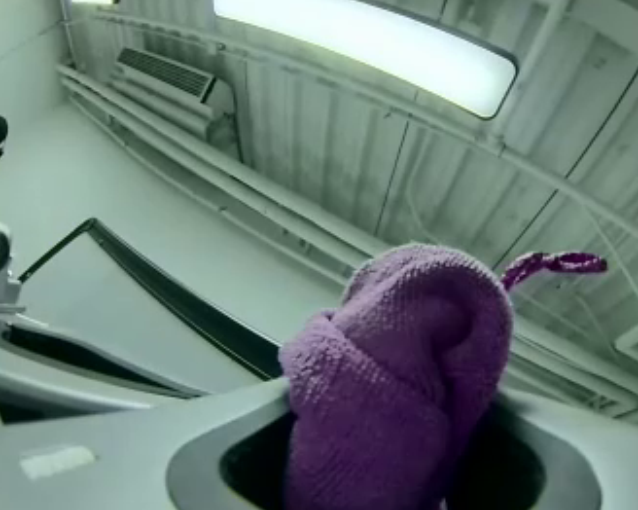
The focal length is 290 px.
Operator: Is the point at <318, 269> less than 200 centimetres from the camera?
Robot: Yes
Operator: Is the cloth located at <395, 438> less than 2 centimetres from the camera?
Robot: No
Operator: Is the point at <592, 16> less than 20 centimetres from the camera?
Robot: No
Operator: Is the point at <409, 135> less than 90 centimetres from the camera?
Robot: No
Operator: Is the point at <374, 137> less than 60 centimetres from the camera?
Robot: No
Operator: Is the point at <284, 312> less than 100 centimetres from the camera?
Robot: No
